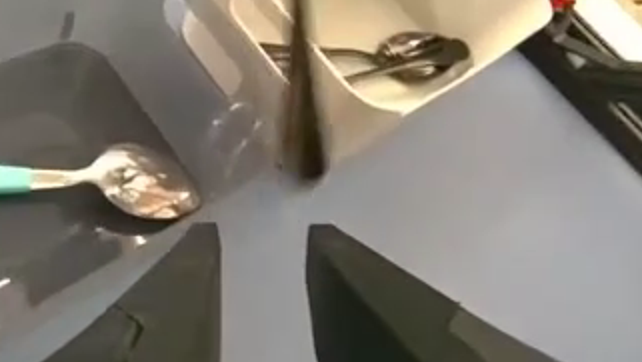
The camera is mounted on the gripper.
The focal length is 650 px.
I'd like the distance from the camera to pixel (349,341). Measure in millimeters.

84 mm

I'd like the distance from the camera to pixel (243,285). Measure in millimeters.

314 mm

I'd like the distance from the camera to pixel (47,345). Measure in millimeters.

255 mm

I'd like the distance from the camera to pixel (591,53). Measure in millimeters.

518 mm

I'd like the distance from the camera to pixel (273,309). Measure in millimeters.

316 mm

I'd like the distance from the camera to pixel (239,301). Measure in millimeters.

309 mm

